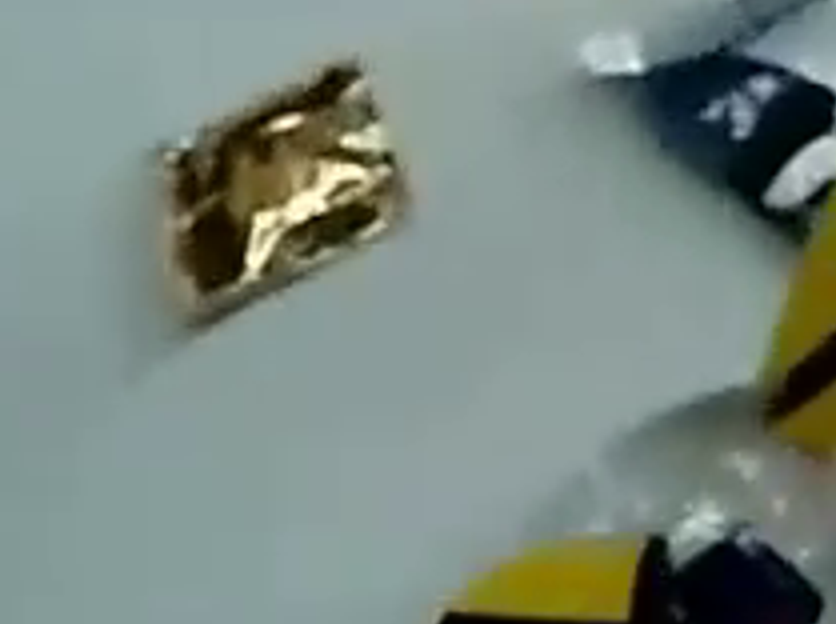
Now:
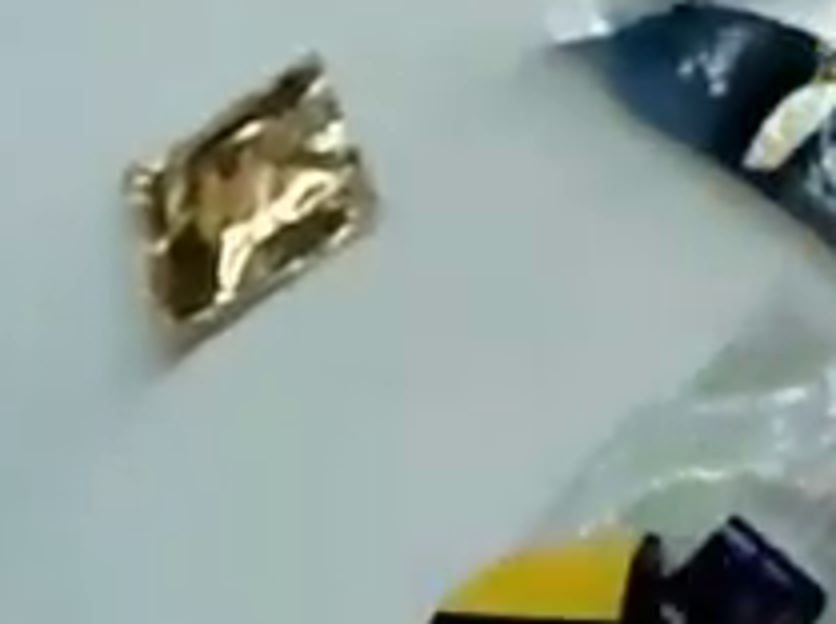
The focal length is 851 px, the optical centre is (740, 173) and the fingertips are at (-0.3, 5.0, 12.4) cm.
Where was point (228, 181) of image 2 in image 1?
[261, 166]
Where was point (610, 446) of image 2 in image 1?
[616, 445]
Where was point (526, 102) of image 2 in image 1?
[559, 124]
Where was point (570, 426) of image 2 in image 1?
[583, 425]
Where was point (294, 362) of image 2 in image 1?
[314, 348]
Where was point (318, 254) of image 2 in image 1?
[348, 245]
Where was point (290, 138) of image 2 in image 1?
[326, 133]
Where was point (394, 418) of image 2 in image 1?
[413, 406]
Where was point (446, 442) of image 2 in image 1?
[462, 432]
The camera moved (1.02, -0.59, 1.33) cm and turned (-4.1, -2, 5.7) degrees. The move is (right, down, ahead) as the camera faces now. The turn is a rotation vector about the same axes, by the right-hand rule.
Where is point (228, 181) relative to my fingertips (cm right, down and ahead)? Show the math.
Same point in image 1: (261, 166)
Lens distortion: too large to triangulate
Depth ~ 17.7 cm
Right of the camera ~ -12.3 cm
Down from the camera ~ 0.2 cm
From the fingertips = (right, down, depth) - fingertips = (-12.3, 0.2, 17.7) - (-0.3, 5.0, 12.4) = (-12.0, -4.8, 5.3) cm
Between the fingers? no
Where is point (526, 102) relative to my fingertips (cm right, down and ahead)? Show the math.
Same point in image 1: (559, 124)
Lens distortion: small
Corrected for the turn = (559, 124) rotated by (4.1, 2, -5.7) degrees = (582, 80)
Shift in x = 582 - 526 = 56 px
Pixels from centre = 582 - 740 = -158 px
Depth = (focal length * move right - pixels from centre * move ahead) / shift = (851 * 1.02 - (-158) * 1.33) / 56 = (868.02 - (-210.14)) / 56 = 1078.16 / 56 = 19.3 cm
Right of the camera ~ -5.0 cm
Down from the camera ~ -1.7 cm
From the fingertips = (right, down, depth) - fingertips = (-5.0, -1.7, 19.3) - (-0.3, 5.0, 12.4) = (-4.7, -6.7, 6.9) cm
Between the fingers? no
